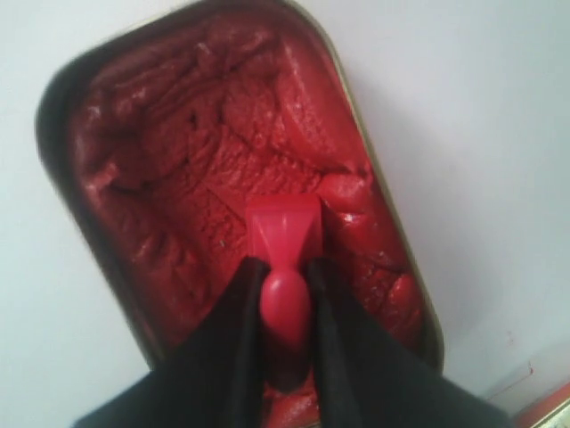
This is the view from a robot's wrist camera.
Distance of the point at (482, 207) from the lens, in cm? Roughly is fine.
14 centimeters or so.
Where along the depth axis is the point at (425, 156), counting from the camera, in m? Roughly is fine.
Approximately 0.14 meters.
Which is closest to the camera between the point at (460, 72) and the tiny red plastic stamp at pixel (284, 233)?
I'd say the tiny red plastic stamp at pixel (284, 233).
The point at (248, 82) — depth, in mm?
It's roughly 119 millimeters from the lens.
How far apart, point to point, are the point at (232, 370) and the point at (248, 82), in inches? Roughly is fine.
3 inches
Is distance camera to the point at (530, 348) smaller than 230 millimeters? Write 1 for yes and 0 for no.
1
